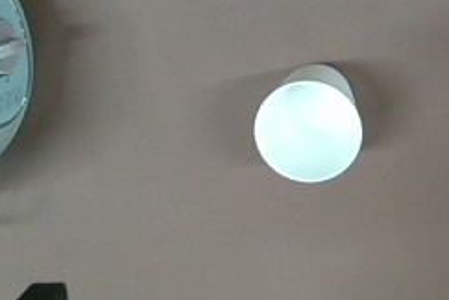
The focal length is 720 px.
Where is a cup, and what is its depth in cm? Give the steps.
Pixel: (309, 121)
Endpoints: (276, 90), (350, 165)
Size in the image = sqrt((350 - 276)^2 + (165 - 90)^2) = 105 px
Actual size: about 7.5 cm
Distance = focal length * actual size / size in the image = 720 * 7.5 / 105 = 51.4 cm
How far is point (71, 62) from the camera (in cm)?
59.8
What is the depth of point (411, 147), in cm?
59.9
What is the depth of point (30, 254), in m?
0.647
